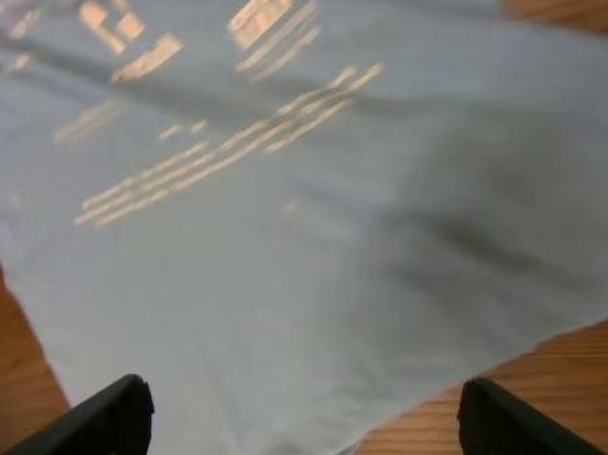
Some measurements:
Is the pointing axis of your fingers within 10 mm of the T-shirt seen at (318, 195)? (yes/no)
No
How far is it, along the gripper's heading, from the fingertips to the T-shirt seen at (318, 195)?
19.3 cm
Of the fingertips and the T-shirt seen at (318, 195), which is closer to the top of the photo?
The T-shirt seen at (318, 195)
